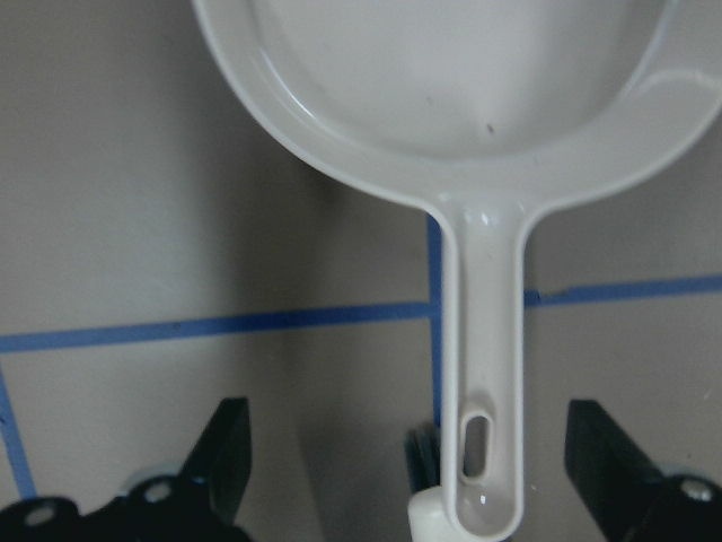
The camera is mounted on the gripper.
### Where along the depth axis is the point at (x=658, y=328), counting from the camera? Use centimetres. Roughly is fine.
Relative to the camera, the point at (x=658, y=328) sits at a depth of 29 cm.

### Find the depth of the point at (x=100, y=299). Use centimetres. Roughly is fine.
The estimated depth of the point at (x=100, y=299) from the camera is 27 cm.

### What distance separates the point at (x=46, y=505) from the camera? Use centimetres. Roughly is fine.
Looking through the camera, the point at (x=46, y=505) is about 9 cm away.

### The point at (x=350, y=287) — depth? Use centimetres. Roughly is fine.
Looking through the camera, the point at (x=350, y=287) is about 28 cm away.

### distance from camera to the point at (x=202, y=224)? Use centimetres. Roughly is fine.
The camera depth at the point at (x=202, y=224) is 27 cm.

### Are the camera and the point at (x=447, y=181) more than 36 cm apart? Yes or no?
no

